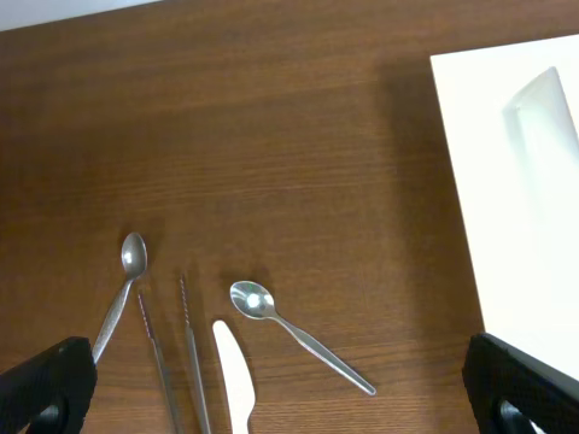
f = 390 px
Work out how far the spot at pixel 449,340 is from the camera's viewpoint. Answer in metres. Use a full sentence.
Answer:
The range from the camera to the spot at pixel 449,340 is 0.31 metres.
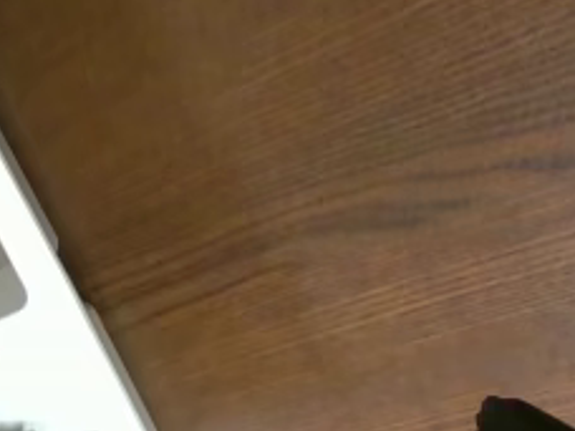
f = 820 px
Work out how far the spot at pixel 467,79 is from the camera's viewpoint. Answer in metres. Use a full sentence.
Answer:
The range from the camera to the spot at pixel 467,79 is 0.28 metres.
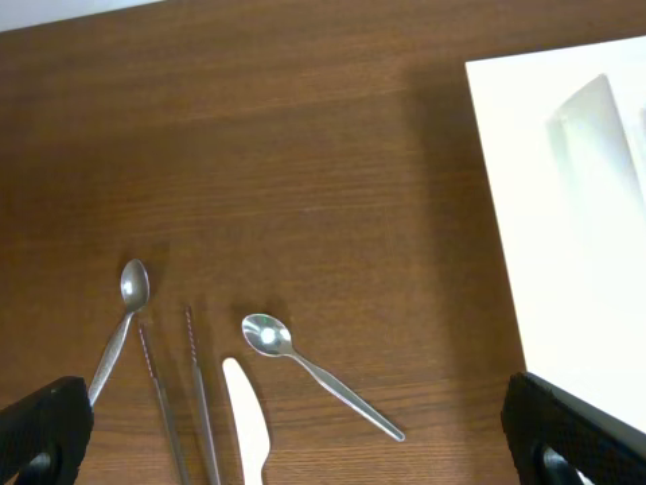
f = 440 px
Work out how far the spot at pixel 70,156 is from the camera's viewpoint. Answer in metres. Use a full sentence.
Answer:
The range from the camera to the spot at pixel 70,156 is 0.40 metres.
